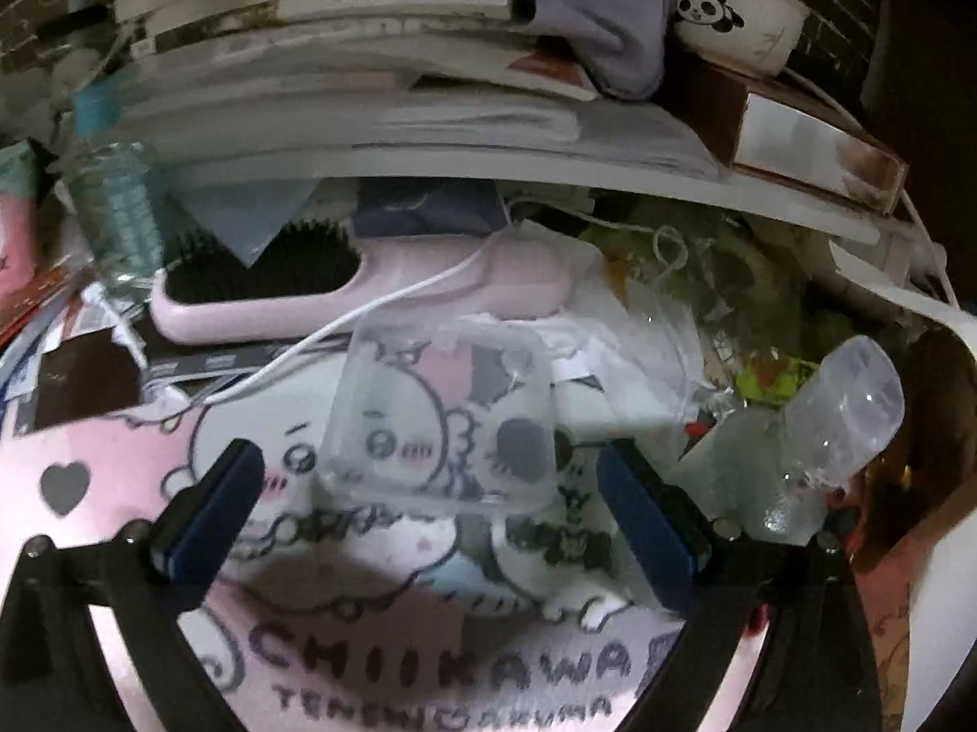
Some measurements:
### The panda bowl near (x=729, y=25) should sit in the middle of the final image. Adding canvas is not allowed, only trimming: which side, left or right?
Left.

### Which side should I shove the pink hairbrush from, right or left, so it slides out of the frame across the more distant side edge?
Left.

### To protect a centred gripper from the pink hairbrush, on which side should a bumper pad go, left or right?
Left.

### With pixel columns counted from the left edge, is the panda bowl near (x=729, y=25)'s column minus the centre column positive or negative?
Positive.

